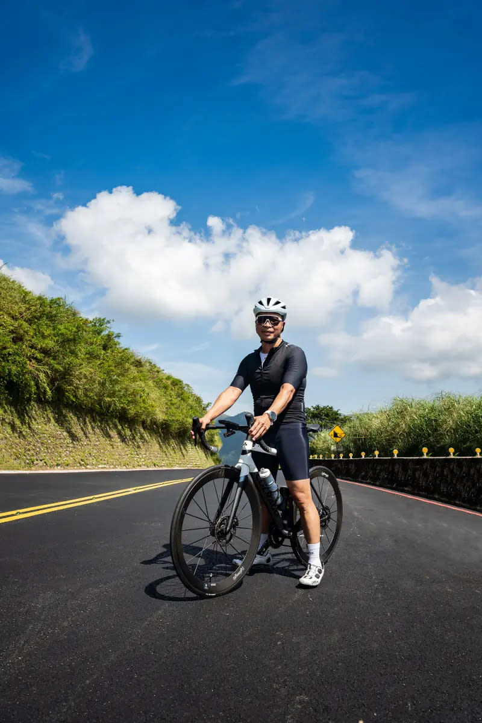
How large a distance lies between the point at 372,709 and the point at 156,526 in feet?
14.8

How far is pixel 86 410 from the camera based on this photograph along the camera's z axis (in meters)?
22.9

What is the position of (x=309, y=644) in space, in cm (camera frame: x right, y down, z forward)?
(38, 157, 273)

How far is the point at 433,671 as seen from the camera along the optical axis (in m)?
2.45

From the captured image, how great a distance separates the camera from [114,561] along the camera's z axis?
14.3ft

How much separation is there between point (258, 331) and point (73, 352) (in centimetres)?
1645

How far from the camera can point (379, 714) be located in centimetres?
204

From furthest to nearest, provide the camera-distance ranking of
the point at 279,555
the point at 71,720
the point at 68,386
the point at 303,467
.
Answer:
the point at 68,386 > the point at 279,555 > the point at 303,467 > the point at 71,720

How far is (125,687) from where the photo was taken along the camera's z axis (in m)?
2.16

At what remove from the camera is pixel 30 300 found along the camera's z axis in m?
18.3

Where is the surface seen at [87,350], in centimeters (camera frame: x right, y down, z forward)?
(-681, -47, 2177)

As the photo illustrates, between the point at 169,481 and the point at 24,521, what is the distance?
31.4 ft

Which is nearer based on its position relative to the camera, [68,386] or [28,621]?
[28,621]

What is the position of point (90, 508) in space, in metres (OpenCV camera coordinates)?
(-2.30, 2.25, 7.51)

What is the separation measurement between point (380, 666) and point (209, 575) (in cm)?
149

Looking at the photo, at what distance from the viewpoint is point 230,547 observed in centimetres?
441

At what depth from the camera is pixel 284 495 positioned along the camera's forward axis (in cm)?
431

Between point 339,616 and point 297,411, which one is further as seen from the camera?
point 297,411

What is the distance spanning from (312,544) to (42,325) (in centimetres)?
1623

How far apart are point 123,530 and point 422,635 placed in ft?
12.6

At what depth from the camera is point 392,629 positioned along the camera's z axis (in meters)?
3.01

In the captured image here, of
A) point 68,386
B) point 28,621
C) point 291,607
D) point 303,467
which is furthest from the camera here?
point 68,386
